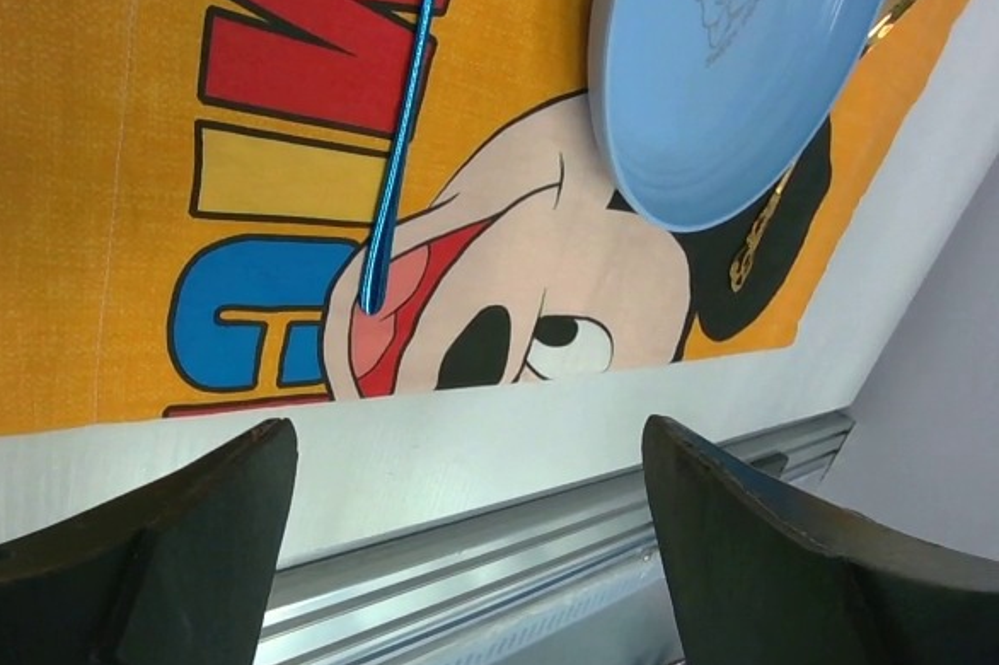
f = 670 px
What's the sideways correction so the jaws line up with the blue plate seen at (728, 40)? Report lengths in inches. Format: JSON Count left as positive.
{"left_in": -4.7}

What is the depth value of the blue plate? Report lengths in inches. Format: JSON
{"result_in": 12.0}

